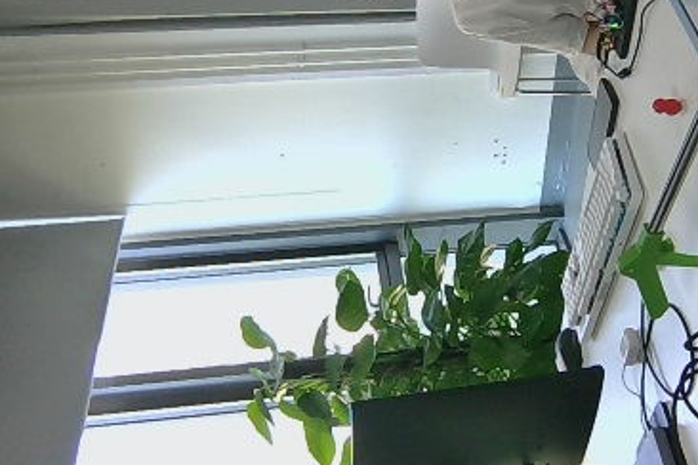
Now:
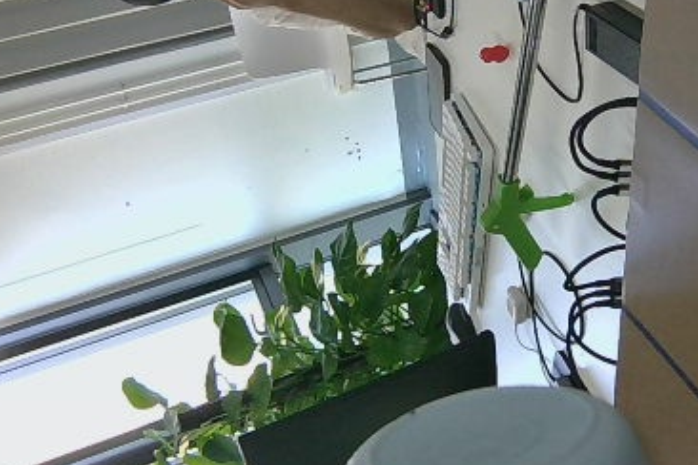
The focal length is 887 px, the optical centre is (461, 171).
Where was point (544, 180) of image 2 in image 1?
[688, 237]
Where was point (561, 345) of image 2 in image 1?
[666, 398]
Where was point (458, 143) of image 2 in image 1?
[610, 180]
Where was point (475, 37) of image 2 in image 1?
[652, 85]
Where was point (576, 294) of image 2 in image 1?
[693, 355]
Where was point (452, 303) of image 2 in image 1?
[566, 328]
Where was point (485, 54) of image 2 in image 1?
[658, 104]
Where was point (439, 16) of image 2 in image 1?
[621, 56]
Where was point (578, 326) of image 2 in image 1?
[688, 385]
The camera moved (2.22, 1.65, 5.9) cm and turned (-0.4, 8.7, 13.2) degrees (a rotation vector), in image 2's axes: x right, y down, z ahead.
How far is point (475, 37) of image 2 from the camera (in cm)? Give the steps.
Match in image 1: (652, 85)
Lens distortion: small
Corrected for the turn = (652, 85) rotated by (0.4, -8.7, -13.2) degrees = (491, 55)
Parallax in y = 55 − 37 = 18 px
Pixels from centre = 55 − 171 = -116 px
Depth = (focal length × move down − pixels from centre × move ahead) / parallax = (887 × 1.65 − (-116) × 5.9) / 18 = (1463.55 − (-684.4)) / 18 = 2147.95 / 18 = 119.3 cm
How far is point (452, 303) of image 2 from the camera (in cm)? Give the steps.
Match in image 1: (566, 328)
Lens distortion: small
Corrected for the turn = (566, 328) rotated by (0.4, -8.7, -13.2) degrees = (464, 308)
Parallax in x = 464 − 452 = 12 px
Pixels from centre = 464 − 461 = 3 px
Depth = (focal length × move right − pixels from centre × move ahead) / parallax = (887 × 2.22 − 3 × 5.9) / 12 = (1969.14 − 17.7) / 12 = 1951.44 / 12 = 162.6 cm
